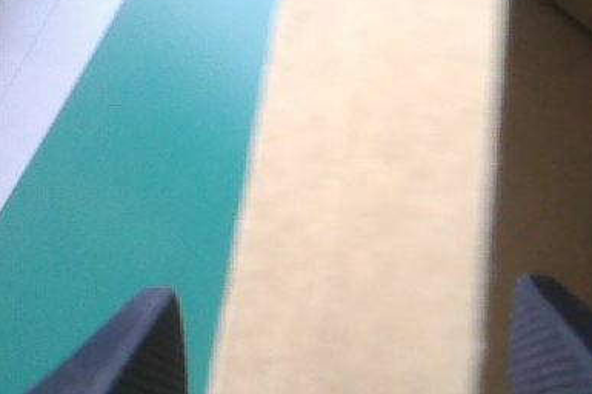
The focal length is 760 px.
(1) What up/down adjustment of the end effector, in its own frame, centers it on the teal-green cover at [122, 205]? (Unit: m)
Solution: Down: 0.154 m.
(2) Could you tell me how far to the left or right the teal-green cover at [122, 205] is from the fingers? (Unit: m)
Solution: Left: 0.143 m.
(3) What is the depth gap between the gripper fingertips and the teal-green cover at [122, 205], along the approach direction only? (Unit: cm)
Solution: 36.5 cm.
